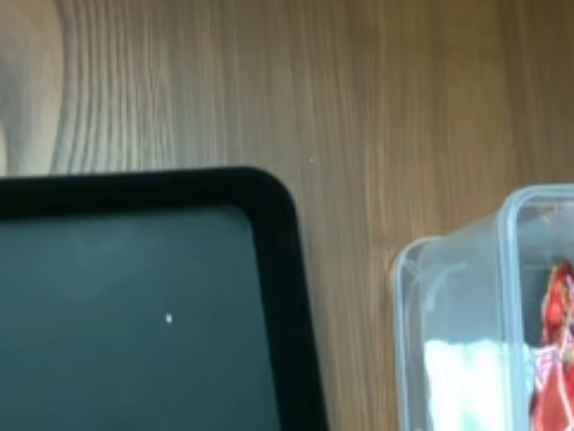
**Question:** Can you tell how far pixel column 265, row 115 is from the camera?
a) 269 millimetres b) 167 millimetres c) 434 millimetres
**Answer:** c

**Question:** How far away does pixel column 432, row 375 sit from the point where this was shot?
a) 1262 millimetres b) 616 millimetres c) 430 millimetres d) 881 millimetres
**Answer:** c

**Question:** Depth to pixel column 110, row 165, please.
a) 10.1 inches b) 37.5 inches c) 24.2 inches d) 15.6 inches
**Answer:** d

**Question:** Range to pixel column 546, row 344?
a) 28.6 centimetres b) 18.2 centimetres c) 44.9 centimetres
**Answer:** c

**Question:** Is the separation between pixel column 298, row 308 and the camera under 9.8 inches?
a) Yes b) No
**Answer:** b

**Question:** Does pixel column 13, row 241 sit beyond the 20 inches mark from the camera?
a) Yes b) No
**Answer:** b

